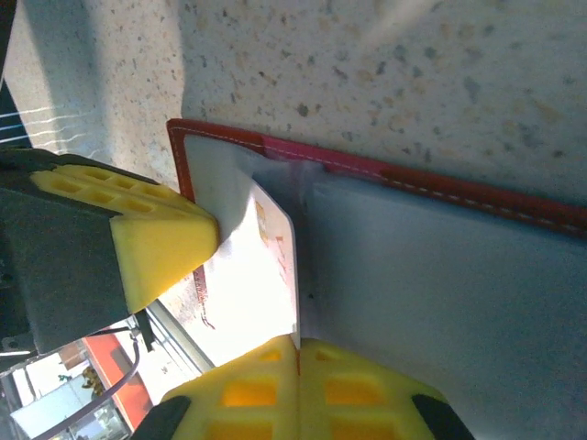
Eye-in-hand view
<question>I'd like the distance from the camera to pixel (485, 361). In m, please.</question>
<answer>approx. 0.071 meters</answer>
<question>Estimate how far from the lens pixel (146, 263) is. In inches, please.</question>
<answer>approx. 4.7 inches</answer>
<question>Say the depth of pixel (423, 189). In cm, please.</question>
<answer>approx. 7.3 centimeters</answer>
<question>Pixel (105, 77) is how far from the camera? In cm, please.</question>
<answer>approx. 18.9 centimeters</answer>
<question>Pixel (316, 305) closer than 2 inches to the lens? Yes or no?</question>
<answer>no</answer>
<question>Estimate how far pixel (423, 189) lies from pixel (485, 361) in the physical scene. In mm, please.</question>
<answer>approx. 37 millimeters</answer>
